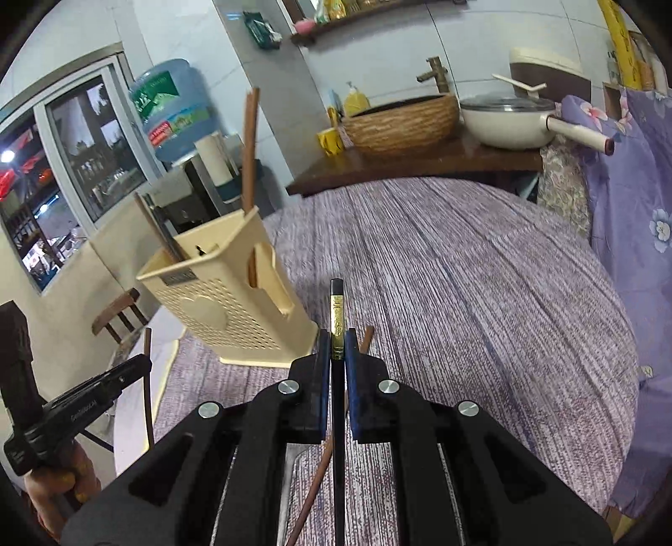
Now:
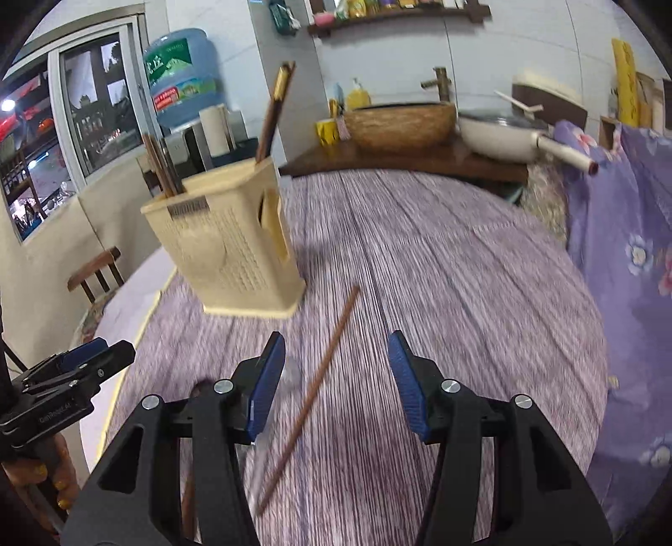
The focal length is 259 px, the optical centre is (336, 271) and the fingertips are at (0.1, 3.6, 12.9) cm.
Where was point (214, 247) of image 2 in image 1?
[212, 310]
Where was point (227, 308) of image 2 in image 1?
[241, 360]
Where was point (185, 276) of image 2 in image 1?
[194, 332]
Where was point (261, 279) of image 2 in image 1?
[266, 336]
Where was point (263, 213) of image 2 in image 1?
[257, 268]
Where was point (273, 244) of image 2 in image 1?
[272, 300]
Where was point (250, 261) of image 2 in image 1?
[250, 320]
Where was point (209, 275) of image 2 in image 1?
[216, 334]
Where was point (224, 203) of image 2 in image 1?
[209, 272]
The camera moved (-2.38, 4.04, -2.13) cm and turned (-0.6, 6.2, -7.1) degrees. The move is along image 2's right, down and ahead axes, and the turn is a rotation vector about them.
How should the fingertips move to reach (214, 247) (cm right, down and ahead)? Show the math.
Same point in image 1: (212, 310)
Lens distortion: too large to triangulate
Depth by eye ≈ 22.1 cm
Right of the camera ≈ -11.4 cm
Down from the camera ≈ -2.2 cm
From the fingertips = (right, down, depth) − fingertips = (-11.4, -2.2, 22.1) − (0.1, 3.6, 12.9) = (-11.5, -5.8, 9.2) cm
If I closed now, would that point be between the fingertips? no
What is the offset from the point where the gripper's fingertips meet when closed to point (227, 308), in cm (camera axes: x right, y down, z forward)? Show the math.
Same point in image 1: (241, 360)
Lens distortion: too large to triangulate
Depth by eye ≈ 28.8 cm
Right of the camera ≈ -13.0 cm
Down from the camera ≈ 4.5 cm
From the fingertips = (right, down, depth) − fingertips = (-13.0, 4.5, 28.8) − (0.1, 3.6, 12.9) = (-13.1, 0.9, 15.9) cm
If I closed now, would that point be between the fingertips? no
